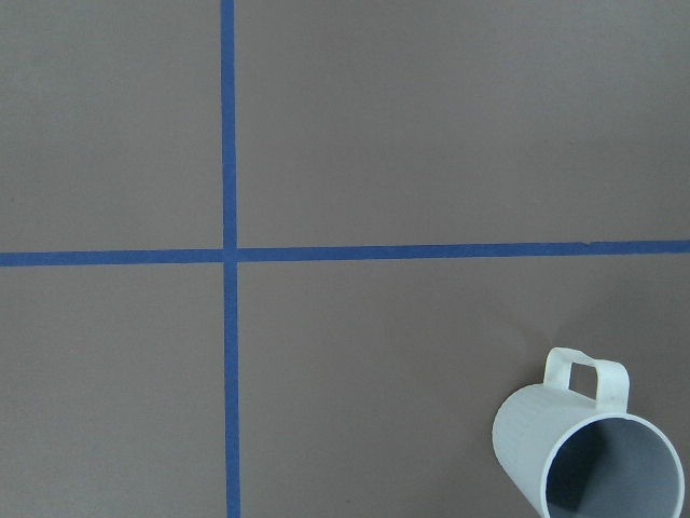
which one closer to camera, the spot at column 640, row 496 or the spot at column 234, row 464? the spot at column 640, row 496
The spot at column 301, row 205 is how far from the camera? 37.1 cm
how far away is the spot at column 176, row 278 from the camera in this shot 36.8 cm
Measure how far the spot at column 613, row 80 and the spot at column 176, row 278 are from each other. 36.1 cm
